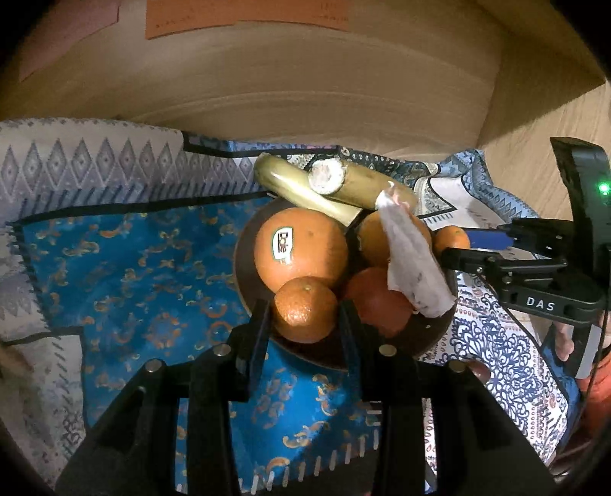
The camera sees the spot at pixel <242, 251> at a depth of 18.3 centimetres.
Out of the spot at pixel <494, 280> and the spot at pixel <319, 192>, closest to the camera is the spot at pixel <494, 280>.
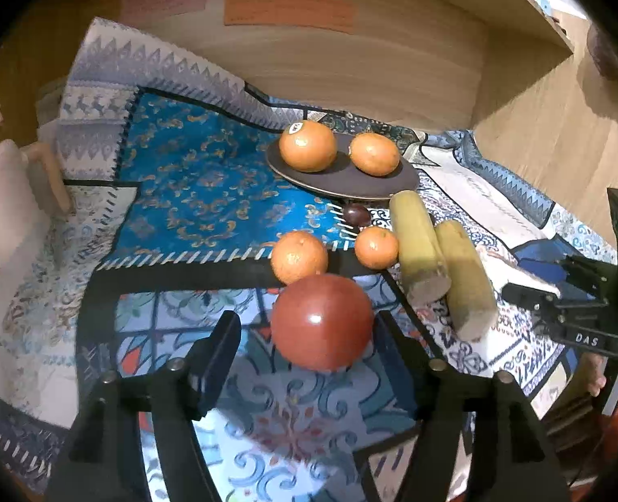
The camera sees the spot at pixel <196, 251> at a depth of 17.5 centimetres.
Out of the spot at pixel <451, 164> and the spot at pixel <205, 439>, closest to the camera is the spot at pixel <205, 439>.
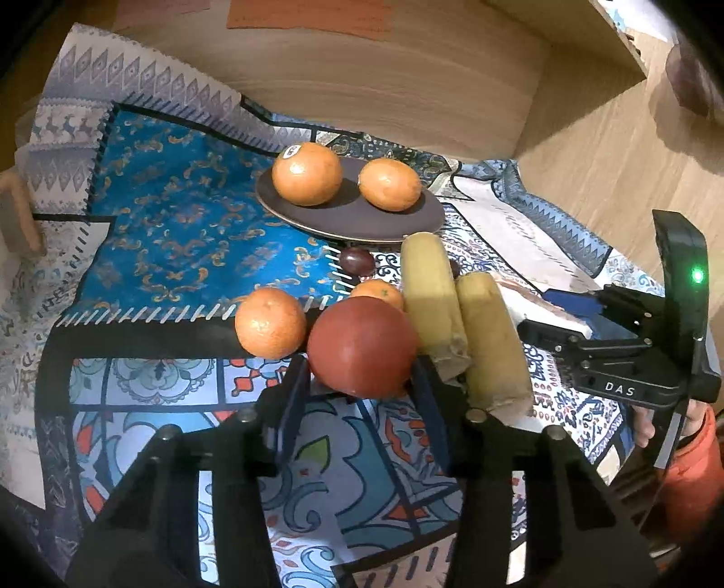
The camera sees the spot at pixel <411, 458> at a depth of 10.8 centimetres.
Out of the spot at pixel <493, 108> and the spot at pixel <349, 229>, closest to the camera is the spot at pixel <349, 229>.
